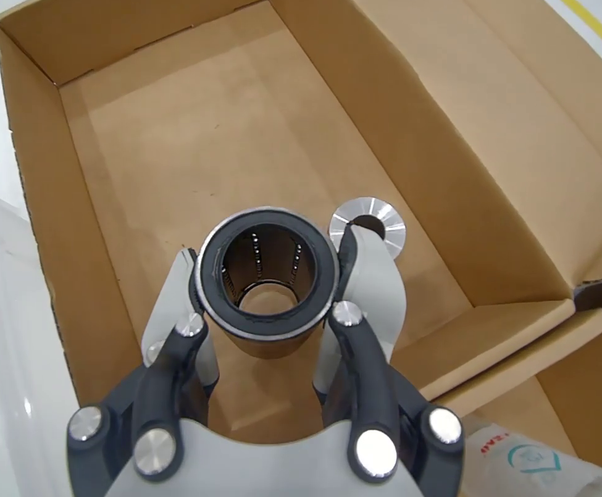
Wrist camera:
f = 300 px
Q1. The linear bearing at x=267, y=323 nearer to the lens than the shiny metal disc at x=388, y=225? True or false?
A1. True.

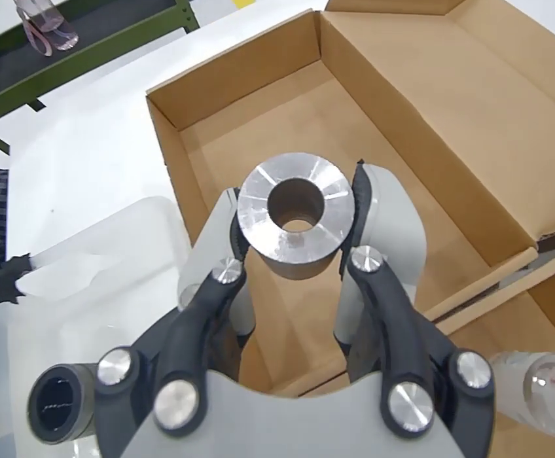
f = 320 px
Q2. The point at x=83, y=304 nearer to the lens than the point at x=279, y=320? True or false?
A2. False.

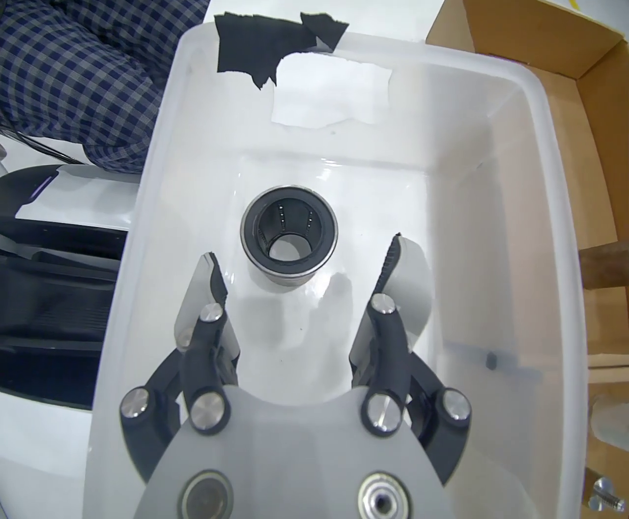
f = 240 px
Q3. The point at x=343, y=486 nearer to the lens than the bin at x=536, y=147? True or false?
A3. True.

